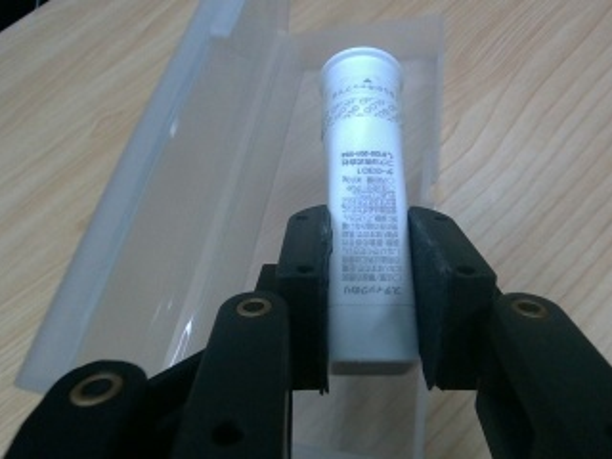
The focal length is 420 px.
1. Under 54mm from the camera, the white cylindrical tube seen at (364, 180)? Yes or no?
no
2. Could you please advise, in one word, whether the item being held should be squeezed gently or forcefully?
Gently.
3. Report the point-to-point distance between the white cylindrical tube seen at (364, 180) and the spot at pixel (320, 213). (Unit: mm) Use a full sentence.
Taking depth into account, the white cylindrical tube seen at (364, 180) and the spot at pixel (320, 213) are 15mm apart.
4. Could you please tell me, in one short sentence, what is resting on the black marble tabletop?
The tabletop is actually light brown with a wood grain, not black marble.
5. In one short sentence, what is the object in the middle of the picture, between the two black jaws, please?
It is a white glue stick with Japanese text on it.
